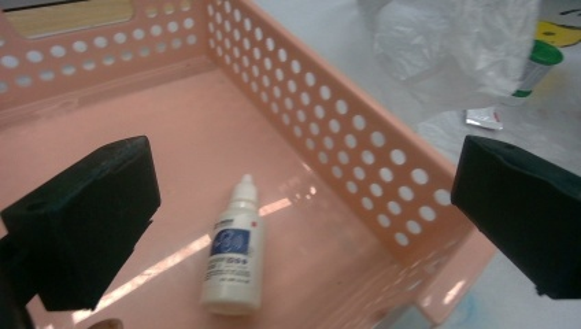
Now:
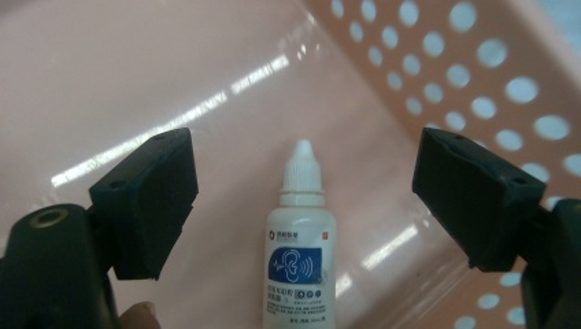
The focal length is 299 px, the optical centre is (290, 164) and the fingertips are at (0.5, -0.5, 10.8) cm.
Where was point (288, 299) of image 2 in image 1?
[221, 264]
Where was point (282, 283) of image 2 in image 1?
[219, 254]
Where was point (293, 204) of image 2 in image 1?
[234, 207]
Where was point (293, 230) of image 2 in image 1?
[231, 218]
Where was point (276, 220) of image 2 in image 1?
[220, 216]
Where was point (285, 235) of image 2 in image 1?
[225, 221]
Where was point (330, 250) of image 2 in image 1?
[258, 235]
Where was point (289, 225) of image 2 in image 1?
[229, 216]
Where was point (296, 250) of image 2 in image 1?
[231, 230]
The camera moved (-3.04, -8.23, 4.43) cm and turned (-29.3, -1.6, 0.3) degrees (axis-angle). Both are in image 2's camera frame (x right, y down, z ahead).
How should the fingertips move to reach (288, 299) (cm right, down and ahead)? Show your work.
In image 1: (221, 264)
Lens distortion: small
Without the rotation = (221, 264) rotated by (29.3, 1.6, -0.3) degrees = (232, 107)
Shift in y = 107 - 299 = -192 px
Pixels from centre = 107 - 164 = -57 px
Depth = (focal length * move down - pixels from centre * move ahead) / shift = (299 * (-8.23) - (-57) * 4.43) / (-192) = (-2460.77 - (-252.51)) / (-192) = -2208.26 / (-192) = 11.5 cm
Right of the camera = (x - centre x) * depth / focal length = (288 - 290) * 11.5 / 299 = -0.1 cm
Down from the camera = (y - centre y) * depth / focal length = (299 - 164) * 11.5 / 299 = 5.2 cm
Offset = (right, down, depth) - fingertips = (-0.1, 5.2, 11.5) - (0.5, -0.5, 10.8) = (-0.6, 5.7, 0.7) cm
If I closed now, would that point be between the fingertips? no
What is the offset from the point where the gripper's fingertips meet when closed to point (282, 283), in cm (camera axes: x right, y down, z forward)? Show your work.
In image 1: (219, 254)
Lens distortion: small
Without the rotation = (219, 254) rotated by (29.3, 1.6, -0.3) degrees = (229, 98)
Shift in y = 98 - 283 = -185 px
Pixels from centre = 98 - 164 = -66 px
Depth = (focal length * move down - pixels from centre * move ahead) / shift = (299 * (-8.23) - (-66) * 4.43) / (-185) = (-2460.77 - (-292.38)) / (-185) = -2168.39 / (-185) = 11.7 cm
Right of the camera = (x - centre x) * depth / focal length = (282 - 290) * 11.7 / 299 = -0.3 cm
Down from the camera = (y - centre y) * depth / focal length = (283 - 164) * 11.7 / 299 = 4.7 cm
Offset = (right, down, depth) - fingertips = (-0.3, 4.7, 11.7) - (0.5, -0.5, 10.8) = (-0.8, 5.2, 0.9) cm
If I closed now, would that point be between the fingertips? no
